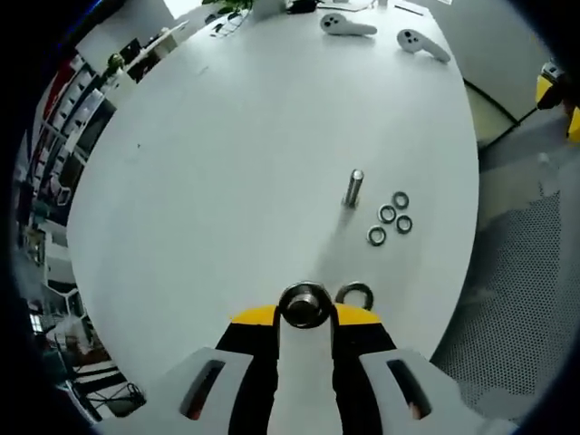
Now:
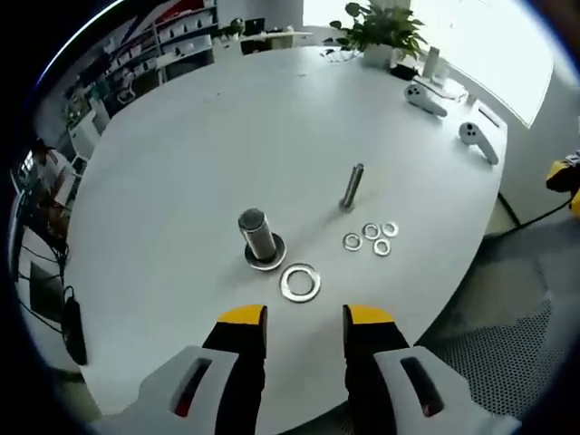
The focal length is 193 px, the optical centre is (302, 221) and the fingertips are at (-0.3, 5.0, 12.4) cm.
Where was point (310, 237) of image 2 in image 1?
[336, 255]
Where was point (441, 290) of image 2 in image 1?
[465, 229]
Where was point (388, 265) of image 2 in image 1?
[415, 236]
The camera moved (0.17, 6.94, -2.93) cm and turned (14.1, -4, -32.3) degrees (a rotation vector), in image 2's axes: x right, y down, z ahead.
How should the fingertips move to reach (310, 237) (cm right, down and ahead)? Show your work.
Match in image 1: (336, 255)
Lens distortion: small
Without the rotation = (336, 255) rotated by (-14.1, 4, 32.3) degrees = (313, 324)
Parallax in y = 324 - 237 = 87 px
Pixels from centre = 324 - 221 = 103 px
Depth = (focal length · move down - pixels from centre · move ahead) / parallax = (193 · 6.94 - 103 · (-2.93)) / 87 = (1339.42 - (-301.79)) / 87 = 1641.21 / 87 = 18.9 cm
Right of the camera ≈ 0.7 cm
Down from the camera ≈ 1.7 cm
Offset = (right, down, depth) - fingertips = (0.7, 1.7, 18.9) - (-0.3, 5.0, 12.4) = (1.0, -3.3, 6.5) cm
Between the fingers? no
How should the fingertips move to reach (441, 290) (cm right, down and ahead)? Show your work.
Match in image 1: (465, 229)
Lens distortion: too large to triangulate
Estimated depth ≈ 15.8 cm
Right of the camera ≈ 15.0 cm
Down from the camera ≈ 7.5 cm
Offset = (right, down, depth) - fingertips = (15.0, 7.5, 15.8) - (-0.3, 5.0, 12.4) = (15.3, 2.5, 3.4) cm
Between the fingers? no
